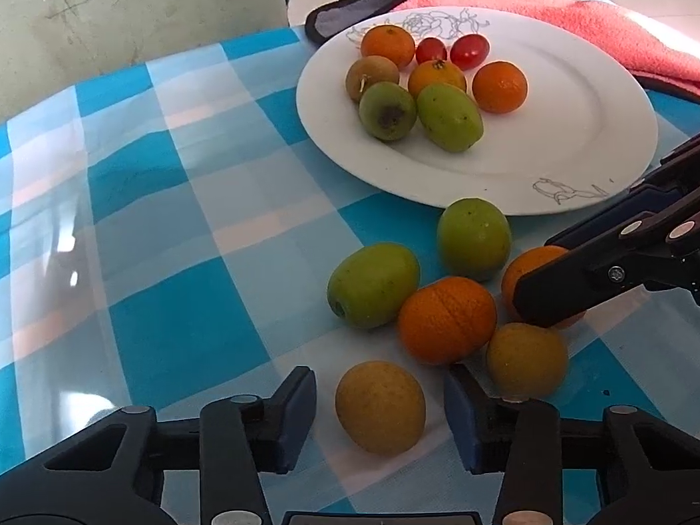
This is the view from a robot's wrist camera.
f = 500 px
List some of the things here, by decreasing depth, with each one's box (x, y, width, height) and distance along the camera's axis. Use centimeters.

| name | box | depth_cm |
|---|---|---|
| red cherry tomato | [450, 34, 40, 37] | 27.7 |
| red cherry tomato | [416, 37, 31, 27] | 27.7 |
| white plate | [296, 7, 362, 209] | 25.2 |
| brown round fruit | [345, 55, 55, 48] | 24.9 |
| green fruit | [359, 82, 58, 60] | 22.9 |
| green fruit | [417, 84, 67, 68] | 22.4 |
| green fruit | [437, 198, 75, 83] | 18.0 |
| green fruit | [327, 243, 93, 86] | 16.9 |
| brown round fruit | [486, 323, 82, 76] | 15.1 |
| brown round fruit | [335, 361, 91, 95] | 14.5 |

